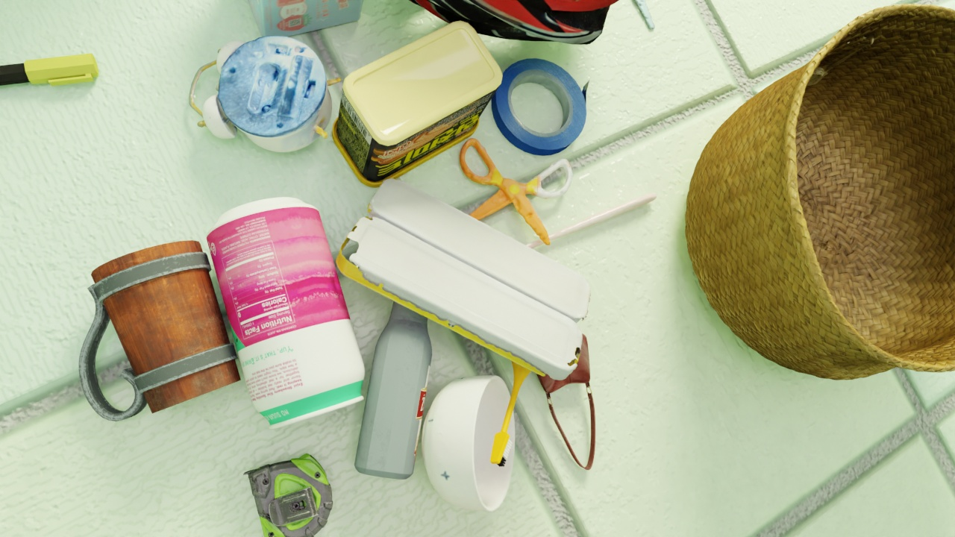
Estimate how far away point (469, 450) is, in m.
0.523
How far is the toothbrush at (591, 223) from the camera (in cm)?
65.1
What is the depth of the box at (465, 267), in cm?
56.7
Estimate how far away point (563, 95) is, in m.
0.654
